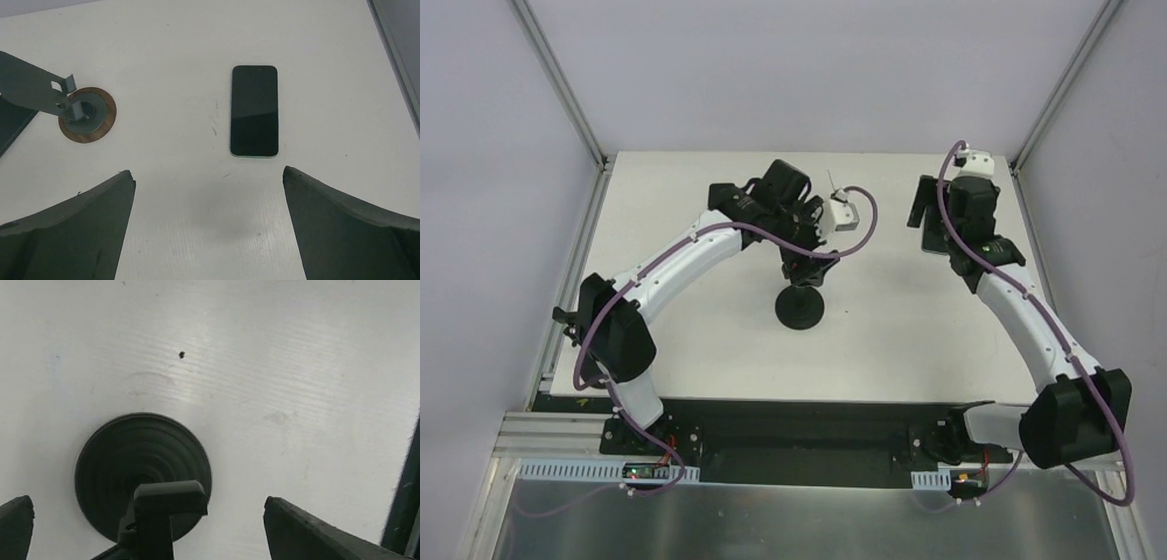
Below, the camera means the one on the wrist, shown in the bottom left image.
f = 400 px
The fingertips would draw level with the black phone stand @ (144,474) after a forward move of 0.112 meters.
